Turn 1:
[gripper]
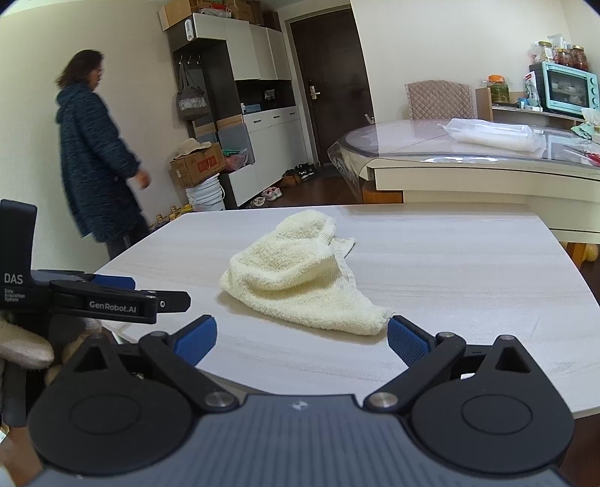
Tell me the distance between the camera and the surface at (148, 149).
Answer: 1.83 m
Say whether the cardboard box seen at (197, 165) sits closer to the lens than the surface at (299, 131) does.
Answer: Yes
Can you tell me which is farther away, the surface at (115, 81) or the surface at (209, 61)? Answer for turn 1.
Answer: The surface at (209, 61)
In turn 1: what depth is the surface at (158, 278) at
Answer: 0.39 m
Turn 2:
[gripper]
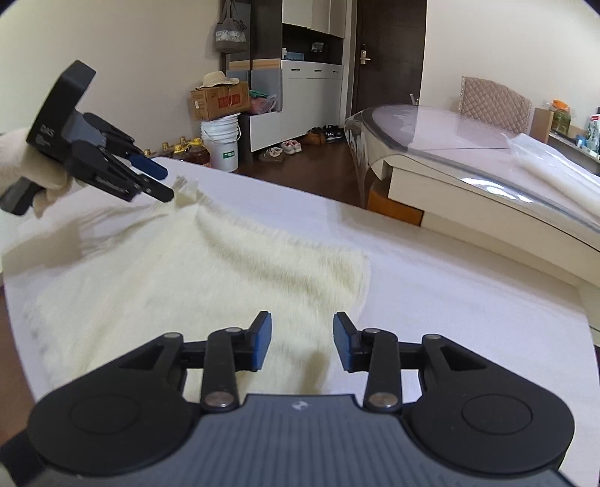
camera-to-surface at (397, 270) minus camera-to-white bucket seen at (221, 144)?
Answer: -1.65 m
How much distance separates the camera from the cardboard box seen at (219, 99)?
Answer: 1.71 m
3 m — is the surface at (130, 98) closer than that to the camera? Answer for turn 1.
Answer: Yes
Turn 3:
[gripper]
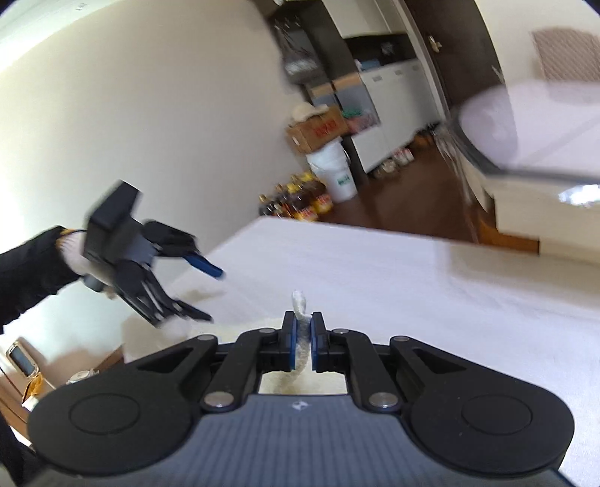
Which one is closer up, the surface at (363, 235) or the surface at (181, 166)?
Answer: The surface at (363, 235)
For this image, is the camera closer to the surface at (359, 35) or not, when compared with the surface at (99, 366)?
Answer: No
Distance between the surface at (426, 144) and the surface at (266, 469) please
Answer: 2.84 m
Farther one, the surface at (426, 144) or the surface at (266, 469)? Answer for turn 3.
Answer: The surface at (426, 144)
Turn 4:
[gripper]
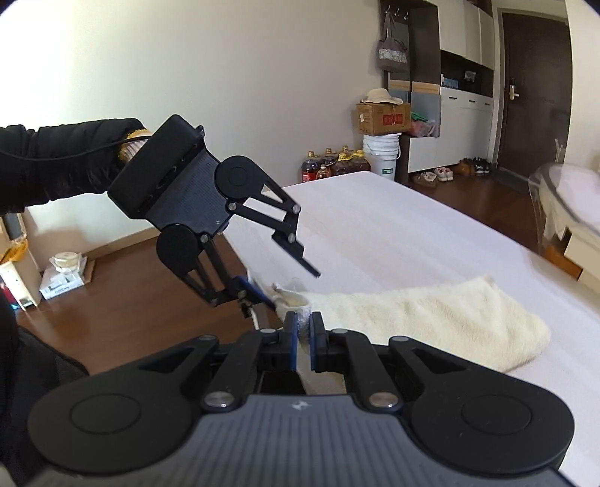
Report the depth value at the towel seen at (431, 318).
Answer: 0.25 m
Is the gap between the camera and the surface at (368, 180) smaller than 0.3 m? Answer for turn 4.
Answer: No
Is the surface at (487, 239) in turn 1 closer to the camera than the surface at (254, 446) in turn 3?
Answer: No
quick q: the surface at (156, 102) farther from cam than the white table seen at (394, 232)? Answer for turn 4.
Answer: Yes
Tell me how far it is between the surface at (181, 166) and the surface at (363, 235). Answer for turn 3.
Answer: 1.67 m
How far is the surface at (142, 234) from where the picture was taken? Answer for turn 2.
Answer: 0.29 m
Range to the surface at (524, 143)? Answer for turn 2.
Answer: 0.26 m
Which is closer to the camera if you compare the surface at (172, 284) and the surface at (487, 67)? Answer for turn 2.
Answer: The surface at (172, 284)
